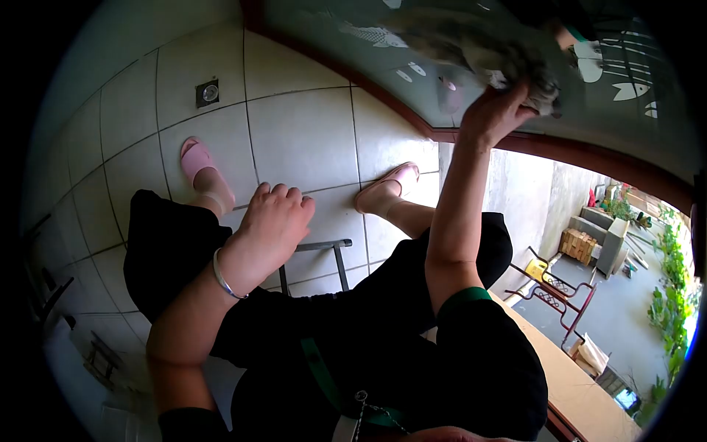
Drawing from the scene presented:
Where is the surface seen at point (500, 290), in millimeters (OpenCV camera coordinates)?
(947, 443, 1318)

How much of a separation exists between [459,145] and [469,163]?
30 mm

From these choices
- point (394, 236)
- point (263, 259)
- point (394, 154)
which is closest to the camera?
point (263, 259)

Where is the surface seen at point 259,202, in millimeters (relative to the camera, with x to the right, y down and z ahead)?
(-122, -27, 243)

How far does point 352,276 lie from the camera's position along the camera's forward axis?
0.860 metres

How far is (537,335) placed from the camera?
66.8 cm

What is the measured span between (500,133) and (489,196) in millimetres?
816

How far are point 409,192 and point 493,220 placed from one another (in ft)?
1.183

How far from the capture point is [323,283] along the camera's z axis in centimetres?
79.0

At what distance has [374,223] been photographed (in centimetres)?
78.8

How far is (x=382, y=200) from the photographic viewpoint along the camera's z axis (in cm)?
64.5

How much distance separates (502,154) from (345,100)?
0.771m

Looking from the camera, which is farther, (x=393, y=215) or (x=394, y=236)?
(x=394, y=236)

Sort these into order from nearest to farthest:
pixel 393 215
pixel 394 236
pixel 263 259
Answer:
pixel 263 259 < pixel 393 215 < pixel 394 236

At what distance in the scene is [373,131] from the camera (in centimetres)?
67.4

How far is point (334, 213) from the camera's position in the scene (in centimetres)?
73.6

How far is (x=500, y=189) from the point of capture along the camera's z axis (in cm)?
97.1

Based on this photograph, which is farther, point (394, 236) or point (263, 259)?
point (394, 236)

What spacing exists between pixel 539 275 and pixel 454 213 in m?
1.524

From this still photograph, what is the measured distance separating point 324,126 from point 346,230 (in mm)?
349

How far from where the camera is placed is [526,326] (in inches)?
29.44

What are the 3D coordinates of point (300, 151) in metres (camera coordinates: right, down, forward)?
(-0.185, -0.220, 0.616)
